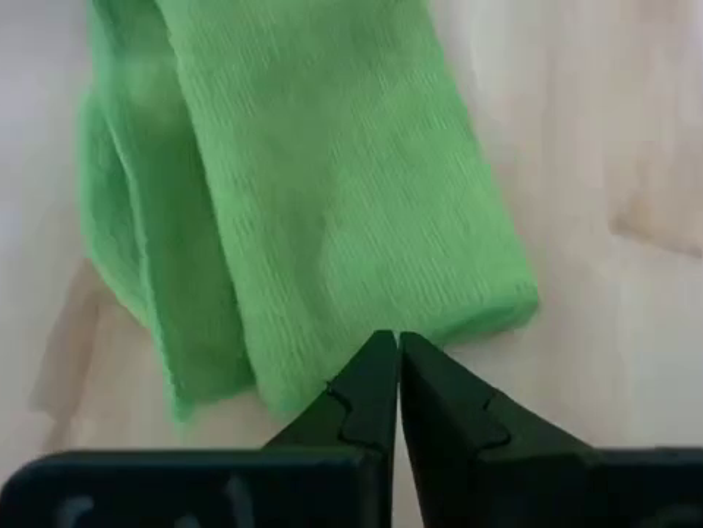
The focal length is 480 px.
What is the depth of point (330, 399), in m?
0.072
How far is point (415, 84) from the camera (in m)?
0.143
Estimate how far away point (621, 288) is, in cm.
14.7
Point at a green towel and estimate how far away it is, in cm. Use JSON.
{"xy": [296, 222], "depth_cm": 12.1}
